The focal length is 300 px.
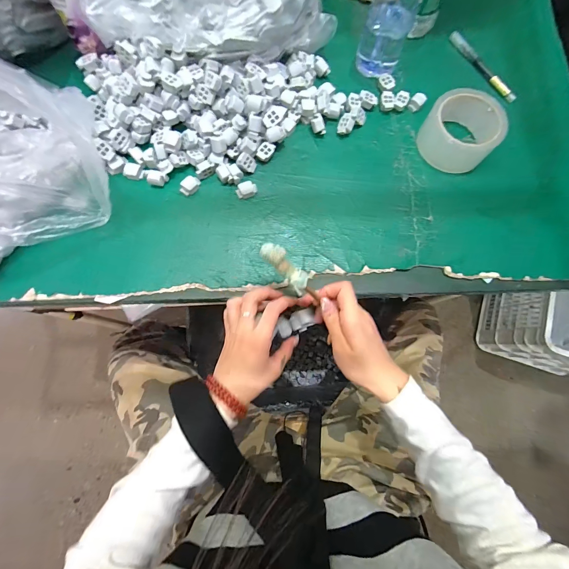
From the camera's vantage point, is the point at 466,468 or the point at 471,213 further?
the point at 471,213

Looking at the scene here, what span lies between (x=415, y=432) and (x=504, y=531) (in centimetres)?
11.1

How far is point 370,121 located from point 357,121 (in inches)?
1.12

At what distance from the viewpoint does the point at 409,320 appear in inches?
25.12

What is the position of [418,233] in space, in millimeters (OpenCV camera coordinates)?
(180, -69, 406)

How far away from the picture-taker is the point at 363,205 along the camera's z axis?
1.358 feet

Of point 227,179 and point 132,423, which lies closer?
point 227,179

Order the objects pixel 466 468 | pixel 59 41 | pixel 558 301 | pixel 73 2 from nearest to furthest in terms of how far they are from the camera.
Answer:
pixel 466 468 < pixel 73 2 < pixel 59 41 < pixel 558 301

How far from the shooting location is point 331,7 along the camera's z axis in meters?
0.485

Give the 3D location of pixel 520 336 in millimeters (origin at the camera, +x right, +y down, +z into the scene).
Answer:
(751, 166, 963)

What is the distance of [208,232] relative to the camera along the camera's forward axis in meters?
0.410

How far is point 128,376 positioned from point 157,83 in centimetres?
50.2

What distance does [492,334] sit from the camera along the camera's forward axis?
111.7 cm

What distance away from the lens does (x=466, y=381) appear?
1.253 metres

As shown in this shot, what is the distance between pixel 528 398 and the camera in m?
1.195

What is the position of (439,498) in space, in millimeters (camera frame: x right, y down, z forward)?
(163, 225, 318)

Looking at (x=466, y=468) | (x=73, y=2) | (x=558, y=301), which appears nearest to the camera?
(x=466, y=468)

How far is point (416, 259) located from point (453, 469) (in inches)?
9.34

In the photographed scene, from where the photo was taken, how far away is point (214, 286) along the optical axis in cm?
38.2

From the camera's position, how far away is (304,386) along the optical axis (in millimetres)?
1096

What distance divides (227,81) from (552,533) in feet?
5.950

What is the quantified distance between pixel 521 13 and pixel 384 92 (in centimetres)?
29.1

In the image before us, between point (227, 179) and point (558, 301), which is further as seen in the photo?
point (558, 301)
